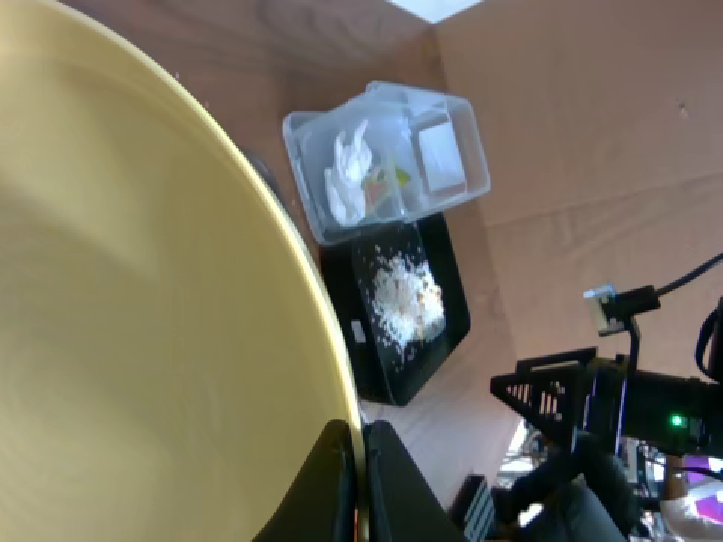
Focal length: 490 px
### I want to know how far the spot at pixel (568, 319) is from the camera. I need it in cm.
Around 95.5 centimeters

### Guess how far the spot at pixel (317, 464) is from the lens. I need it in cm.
Around 7.5 centimeters

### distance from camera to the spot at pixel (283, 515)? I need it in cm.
Around 6.2 centimeters

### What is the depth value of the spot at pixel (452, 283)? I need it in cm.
Around 72.3 centimeters

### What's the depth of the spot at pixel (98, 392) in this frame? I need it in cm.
Around 13.8 centimeters

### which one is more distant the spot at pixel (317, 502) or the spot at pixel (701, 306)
The spot at pixel (701, 306)

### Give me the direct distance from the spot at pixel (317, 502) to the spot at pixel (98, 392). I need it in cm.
Around 10.1 centimeters

